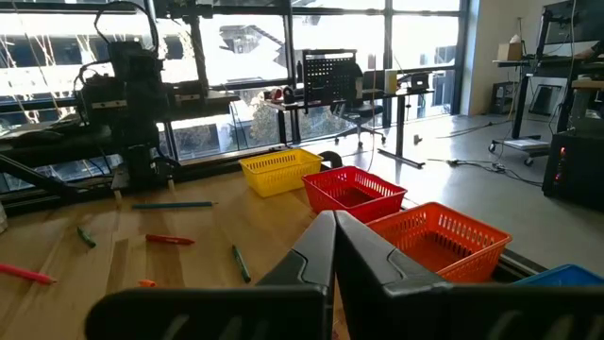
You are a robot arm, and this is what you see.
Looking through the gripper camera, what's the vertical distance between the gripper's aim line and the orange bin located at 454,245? 16.9 centimetres down relative to the gripper axis.
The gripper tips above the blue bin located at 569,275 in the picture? Yes.
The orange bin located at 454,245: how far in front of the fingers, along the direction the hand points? The orange bin located at 454,245 is 23.4 centimetres ahead.
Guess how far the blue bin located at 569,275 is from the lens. Around 30.3 centimetres.
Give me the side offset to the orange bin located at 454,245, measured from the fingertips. 17.5 centimetres to the right to line up with the orange bin located at 454,245.
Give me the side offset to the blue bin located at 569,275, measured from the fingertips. That's 25.1 centimetres to the right.
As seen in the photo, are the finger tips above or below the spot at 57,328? The finger tips appear above the spot at 57,328 in the photo.
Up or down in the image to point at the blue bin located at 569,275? That's a move down.
